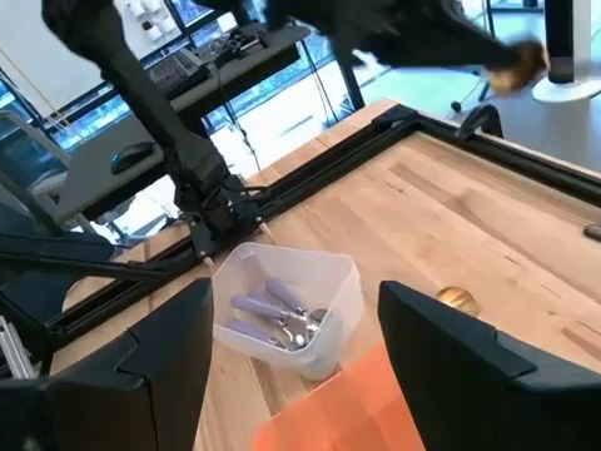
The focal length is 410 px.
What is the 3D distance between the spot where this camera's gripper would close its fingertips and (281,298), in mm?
419

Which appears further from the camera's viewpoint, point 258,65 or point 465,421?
point 258,65

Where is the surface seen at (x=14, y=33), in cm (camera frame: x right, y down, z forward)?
(-183.0, -123.0, 242.8)

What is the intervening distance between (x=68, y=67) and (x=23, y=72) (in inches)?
11.16

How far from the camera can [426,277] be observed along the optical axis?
47.0 centimetres

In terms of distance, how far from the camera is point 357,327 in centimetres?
45.5

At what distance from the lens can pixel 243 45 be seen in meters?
1.03

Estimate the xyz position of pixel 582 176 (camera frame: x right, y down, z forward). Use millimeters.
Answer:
(315, -55, 477)

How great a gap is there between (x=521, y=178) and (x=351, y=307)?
0.28 m

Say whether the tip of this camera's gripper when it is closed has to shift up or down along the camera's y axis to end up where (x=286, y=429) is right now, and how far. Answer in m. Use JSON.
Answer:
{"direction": "down", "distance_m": 0.155}

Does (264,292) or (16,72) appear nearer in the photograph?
(264,292)

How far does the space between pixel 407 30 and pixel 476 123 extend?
0.36 metres

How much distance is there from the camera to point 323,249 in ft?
1.89

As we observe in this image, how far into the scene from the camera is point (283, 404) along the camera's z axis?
0.42 meters

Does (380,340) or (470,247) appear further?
(470,247)

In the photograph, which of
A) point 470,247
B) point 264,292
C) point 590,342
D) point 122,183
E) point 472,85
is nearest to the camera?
point 590,342

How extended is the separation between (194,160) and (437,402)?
0.55m

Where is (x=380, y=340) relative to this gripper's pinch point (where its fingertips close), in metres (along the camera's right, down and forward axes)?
(0.081, 0.102, 0.324)

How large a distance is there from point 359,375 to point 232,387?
0.562ft

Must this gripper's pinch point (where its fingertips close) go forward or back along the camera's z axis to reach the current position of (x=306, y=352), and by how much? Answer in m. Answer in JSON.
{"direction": "forward", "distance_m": 0.277}

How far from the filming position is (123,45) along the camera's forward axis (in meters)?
0.50

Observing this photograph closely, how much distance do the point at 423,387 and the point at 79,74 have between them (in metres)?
3.23

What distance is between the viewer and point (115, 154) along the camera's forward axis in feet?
3.67

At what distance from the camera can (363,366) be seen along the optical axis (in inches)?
14.03

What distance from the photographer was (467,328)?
0.08m

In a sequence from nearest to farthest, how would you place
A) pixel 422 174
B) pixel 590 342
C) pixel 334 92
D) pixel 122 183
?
pixel 590 342
pixel 422 174
pixel 122 183
pixel 334 92

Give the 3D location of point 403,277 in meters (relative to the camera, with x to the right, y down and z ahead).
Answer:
(0.119, 0.060, 0.482)
